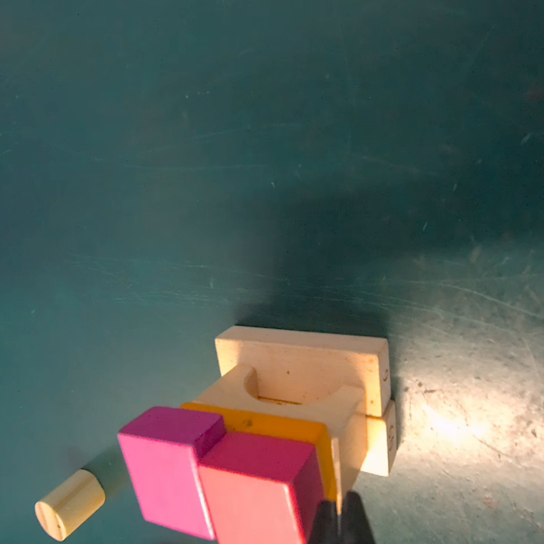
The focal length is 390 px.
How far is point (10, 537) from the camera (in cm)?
38.1
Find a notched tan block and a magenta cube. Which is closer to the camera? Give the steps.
Notched tan block: pixel (304, 364), depth ≈ 15.4 cm
Magenta cube: pixel (166, 439), depth ≈ 10.7 cm
Depths: 10.7 < 15.4
Answer: magenta cube
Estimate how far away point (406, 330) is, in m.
0.15
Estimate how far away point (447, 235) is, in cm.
13.2
